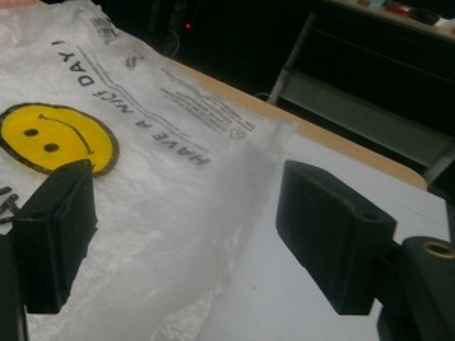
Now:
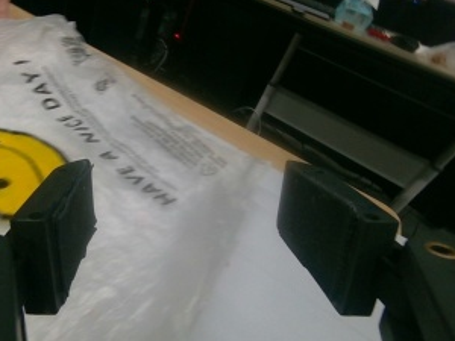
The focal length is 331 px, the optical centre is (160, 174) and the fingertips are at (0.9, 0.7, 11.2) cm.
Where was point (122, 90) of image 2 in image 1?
[150, 65]
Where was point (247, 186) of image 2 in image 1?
[276, 144]
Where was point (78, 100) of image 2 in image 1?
[110, 77]
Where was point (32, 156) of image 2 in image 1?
[74, 126]
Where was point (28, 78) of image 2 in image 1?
[64, 57]
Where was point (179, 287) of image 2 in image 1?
[220, 231]
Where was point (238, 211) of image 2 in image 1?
[270, 163]
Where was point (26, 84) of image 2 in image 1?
[63, 63]
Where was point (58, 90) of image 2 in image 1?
[91, 67]
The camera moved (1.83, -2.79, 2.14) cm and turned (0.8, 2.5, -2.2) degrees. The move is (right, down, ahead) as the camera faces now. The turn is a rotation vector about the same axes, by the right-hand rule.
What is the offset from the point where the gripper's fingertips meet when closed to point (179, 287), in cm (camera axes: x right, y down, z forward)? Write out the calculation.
In image 1: (220, 231)
Lens distortion: small
Corrected for the turn = (220, 231) rotated by (-0.8, -2.5, 2.2) degrees = (203, 237)
Parallax in y = 237 - 287 = -50 px
Pixels from centre = 237 - 174 = 63 px
Depth = (focal length * move down - pixels from centre * move ahead) / parallax = (331 * (-2.79) - 63 * 2.14) / (-50) = (-923.49 - 134.82) / (-50) = -1058.31 / (-50) = 21.2 cm
Right of the camera = (x - centre x) * depth / focal length = (179 - 160) * 21.2 / 331 = 1.2 cm
Down from the camera = (y - centre y) * depth / focal length = (287 - 174) * 21.2 / 331 = 7.2 cm
From the fingertips = (right, down, depth) - fingertips = (1.2, 7.2, 21.2) - (0.9, 0.7, 11.2) = (0.3, 6.5, 10.0) cm
If I closed now, would that point be between the fingertips? no
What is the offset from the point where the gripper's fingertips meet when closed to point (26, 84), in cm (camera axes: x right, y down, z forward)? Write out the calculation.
In image 1: (63, 63)
Lens distortion: small
Corrected for the turn = (63, 63) rotated by (-0.8, -2.5, 2.2) degrees = (52, 63)
Parallax in x = 52 - 26 = 26 px
Pixels from centre = 52 - 160 = -108 px
Depth = (focal length * move right - pixels from centre * move ahead) / parallax = (331 * 1.83 - (-108) * 2.14) / 26 = (605.73 - (-231.12)) / 26 = 836.85 / 26 = 32.2 cm
Right of the camera = (x - centre x) * depth / focal length = (26 - 160) * 32.2 / 331 = -13.0 cm
Down from the camera = (y - centre y) * depth / focal length = (84 - 174) * 32.2 / 331 = -8.8 cm
From the fingertips = (right, down, depth) - fingertips = (-13.0, -8.8, 32.2) - (0.9, 0.7, 11.2) = (-13.9, -9.5, 21.0) cm
If I closed now, would that point be between the fingertips? no
